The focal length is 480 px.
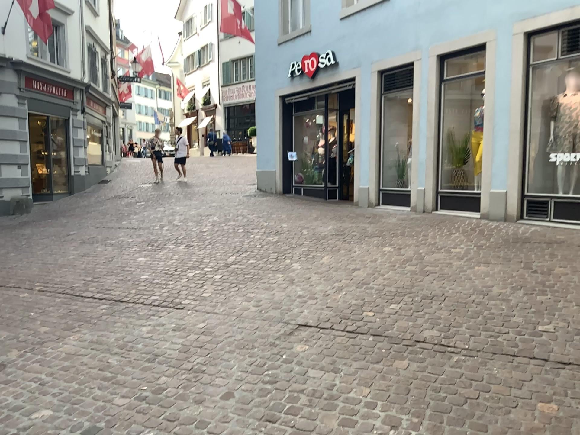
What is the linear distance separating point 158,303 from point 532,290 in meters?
3.34

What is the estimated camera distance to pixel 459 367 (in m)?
2.95

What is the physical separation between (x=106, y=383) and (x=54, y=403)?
32cm

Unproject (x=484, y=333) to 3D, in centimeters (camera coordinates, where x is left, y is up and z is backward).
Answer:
(-140, -81, -338)

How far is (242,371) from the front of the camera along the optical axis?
3.12 m

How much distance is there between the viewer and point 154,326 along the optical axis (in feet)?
13.2

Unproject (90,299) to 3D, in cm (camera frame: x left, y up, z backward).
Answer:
(196, -82, -488)

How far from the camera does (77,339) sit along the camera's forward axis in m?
3.85

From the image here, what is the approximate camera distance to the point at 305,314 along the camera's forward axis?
399cm

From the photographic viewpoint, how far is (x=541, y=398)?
2.56m

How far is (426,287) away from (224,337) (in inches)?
74.9

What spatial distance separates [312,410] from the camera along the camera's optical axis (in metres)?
2.62

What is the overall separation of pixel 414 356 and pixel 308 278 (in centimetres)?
191

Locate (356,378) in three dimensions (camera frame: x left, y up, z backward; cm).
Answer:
(-43, -97, -292)

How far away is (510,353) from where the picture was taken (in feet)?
10.1

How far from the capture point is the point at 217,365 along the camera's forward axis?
3242 millimetres
